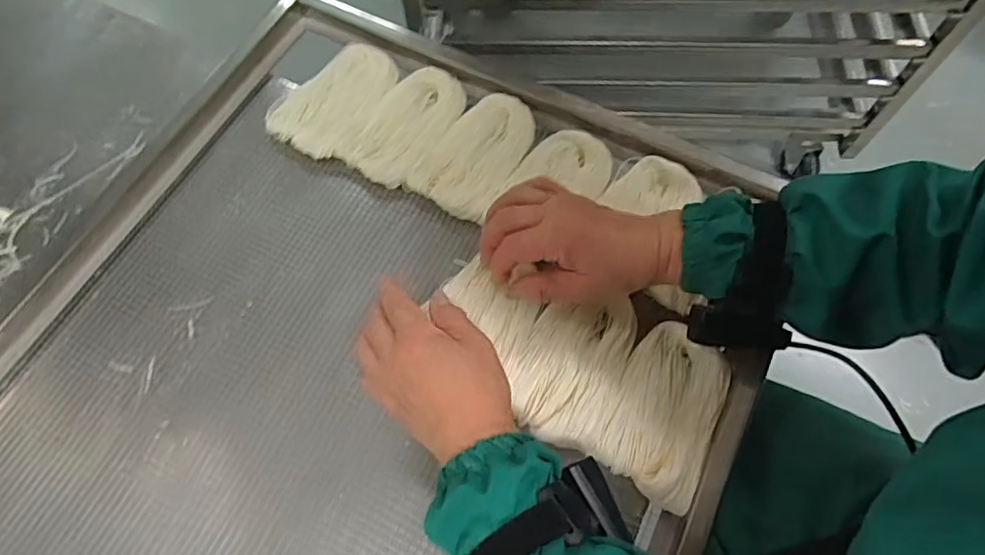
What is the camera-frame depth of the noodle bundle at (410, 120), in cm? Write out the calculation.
Edges: (448, 73), (365, 177)
Actual span across the view ≈ 13.5 cm
Span in pixels = sqrt((448 - 365)^2 + (177 - 73)^2) = 133 px
Focal length ≈ 570 px
Distance = focal length * actual span / span in pixels = 570 * 13.5 / 133 = 57.9 cm
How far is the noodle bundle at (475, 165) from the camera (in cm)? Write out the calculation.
Edges: (517, 98), (441, 208)
Actual span across the view ≈ 13.2 cm
Span in pixels = sqrt((517 - 441)^2 + (208 - 98)^2) = 134 px
Distance = focal length * actual span / span in pixels = 570 * 13.2 / 134 = 56.1 cm
